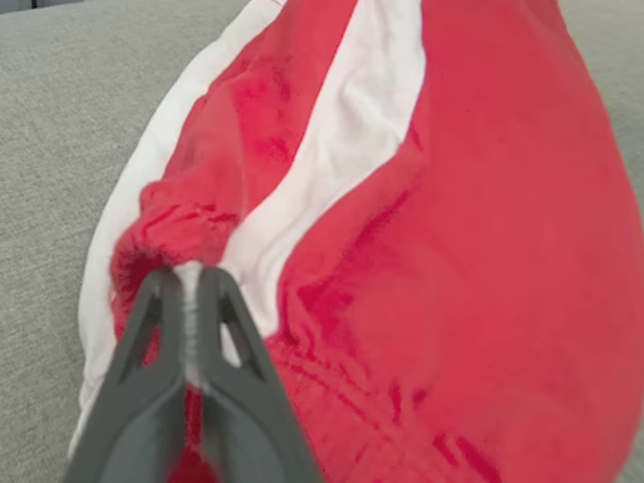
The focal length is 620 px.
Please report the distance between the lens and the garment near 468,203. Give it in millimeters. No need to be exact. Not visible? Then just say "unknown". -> ~217 mm
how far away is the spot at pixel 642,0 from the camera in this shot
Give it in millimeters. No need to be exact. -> ~531 mm
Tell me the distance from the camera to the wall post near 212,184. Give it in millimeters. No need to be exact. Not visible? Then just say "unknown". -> unknown
